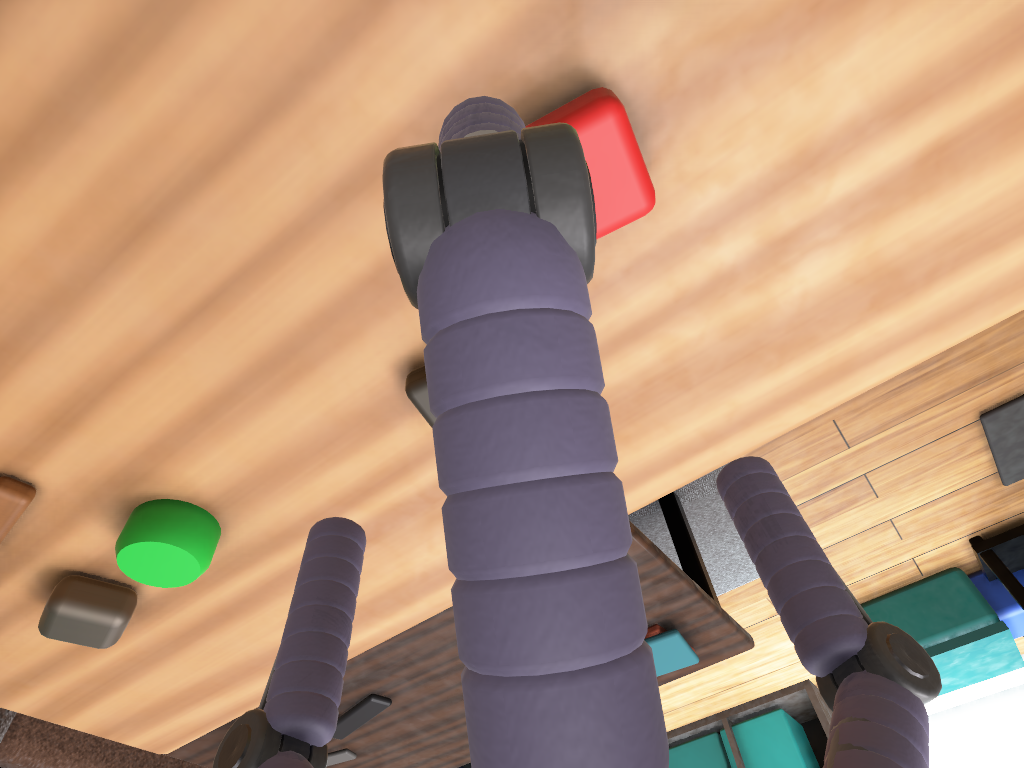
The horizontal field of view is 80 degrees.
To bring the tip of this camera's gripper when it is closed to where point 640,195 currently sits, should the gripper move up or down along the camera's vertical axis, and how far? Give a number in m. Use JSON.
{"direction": "up", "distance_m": 0.086}

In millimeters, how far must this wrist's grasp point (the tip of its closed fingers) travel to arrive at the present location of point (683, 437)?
279

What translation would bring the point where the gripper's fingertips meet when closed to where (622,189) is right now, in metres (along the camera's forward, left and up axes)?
(0.122, -0.043, 0.088)

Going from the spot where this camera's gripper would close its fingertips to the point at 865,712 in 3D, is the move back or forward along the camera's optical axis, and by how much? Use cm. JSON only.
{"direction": "back", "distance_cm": 3.5}

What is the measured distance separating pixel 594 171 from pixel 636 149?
0.063ft

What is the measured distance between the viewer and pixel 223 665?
515 mm

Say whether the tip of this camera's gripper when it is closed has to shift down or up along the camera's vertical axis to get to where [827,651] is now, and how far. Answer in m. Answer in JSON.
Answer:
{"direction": "down", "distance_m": 0.042}

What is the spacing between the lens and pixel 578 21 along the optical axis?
0.240m

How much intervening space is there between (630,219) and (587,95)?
53 mm

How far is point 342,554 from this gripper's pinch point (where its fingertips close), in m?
0.053

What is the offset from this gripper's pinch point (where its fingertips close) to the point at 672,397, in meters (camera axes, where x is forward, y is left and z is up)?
(0.234, -0.094, -0.002)

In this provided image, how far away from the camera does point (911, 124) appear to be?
0.905ft

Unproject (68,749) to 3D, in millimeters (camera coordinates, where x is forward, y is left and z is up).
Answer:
(1540, 1124, -926)

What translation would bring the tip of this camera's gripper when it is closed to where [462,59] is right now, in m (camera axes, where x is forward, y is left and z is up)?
(0.112, 0.023, 0.137)

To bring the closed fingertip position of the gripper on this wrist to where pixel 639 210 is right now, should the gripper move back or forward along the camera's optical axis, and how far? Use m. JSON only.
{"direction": "forward", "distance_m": 0.129}

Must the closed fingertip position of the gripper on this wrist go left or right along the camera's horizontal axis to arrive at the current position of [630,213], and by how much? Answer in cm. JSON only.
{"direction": "right", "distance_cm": 4.8}

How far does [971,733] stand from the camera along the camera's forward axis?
2.604 metres

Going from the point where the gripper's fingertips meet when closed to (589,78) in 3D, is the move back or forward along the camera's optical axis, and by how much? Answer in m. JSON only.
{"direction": "forward", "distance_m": 0.120}

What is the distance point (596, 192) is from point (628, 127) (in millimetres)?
28

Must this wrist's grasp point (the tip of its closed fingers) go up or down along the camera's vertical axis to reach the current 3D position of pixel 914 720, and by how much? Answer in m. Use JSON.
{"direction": "down", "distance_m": 0.048}
